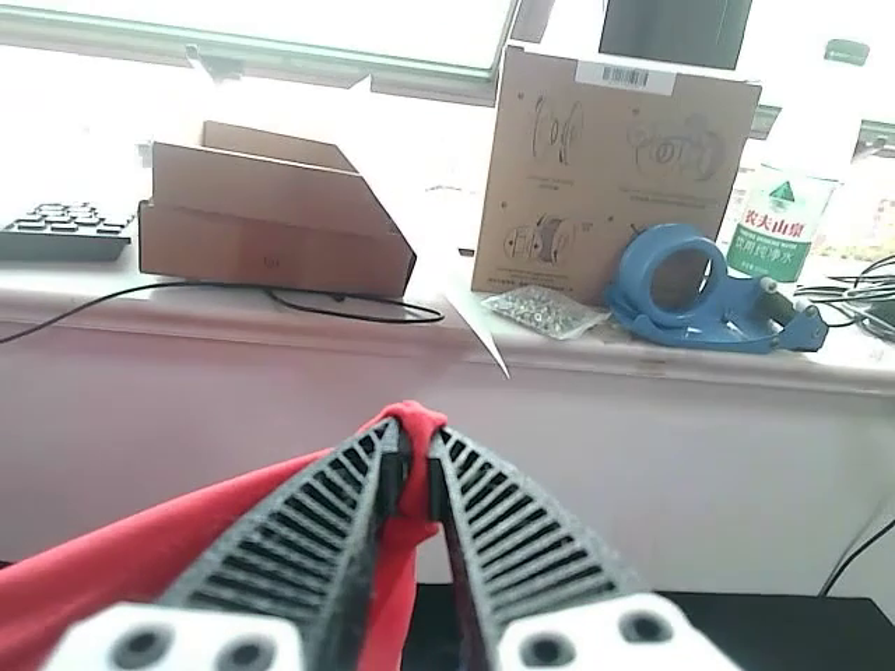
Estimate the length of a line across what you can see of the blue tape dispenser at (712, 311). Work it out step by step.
Real span ≈ 13.1 cm
Opposite edges: (622, 253), (771, 350)
Apparent span = sqrt((771 - 622)^2 + (350 - 253)^2) = 178 px
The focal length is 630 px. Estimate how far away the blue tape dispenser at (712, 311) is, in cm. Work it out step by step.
Depth = focal length * real span / apparent span = 630 * 13.1 / 178 = 46.4 cm
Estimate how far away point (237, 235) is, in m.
0.42
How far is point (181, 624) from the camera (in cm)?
7.4
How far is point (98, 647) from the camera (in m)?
0.07
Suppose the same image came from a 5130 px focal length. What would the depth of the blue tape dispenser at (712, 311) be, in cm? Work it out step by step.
Depth = focal length * real span / apparent span = 5130 * 13.1 / 178 = 377.5 cm
